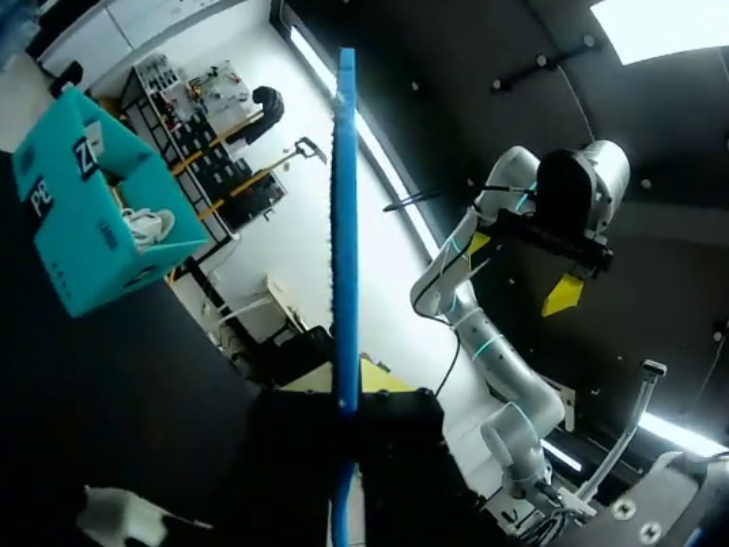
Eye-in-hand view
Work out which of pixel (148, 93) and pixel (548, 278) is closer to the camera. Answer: pixel (148, 93)
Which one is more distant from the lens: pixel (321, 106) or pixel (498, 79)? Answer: pixel (321, 106)
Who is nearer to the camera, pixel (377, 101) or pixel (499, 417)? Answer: pixel (499, 417)
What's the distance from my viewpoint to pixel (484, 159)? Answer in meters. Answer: 2.95 meters
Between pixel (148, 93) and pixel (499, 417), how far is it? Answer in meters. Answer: 3.70 meters
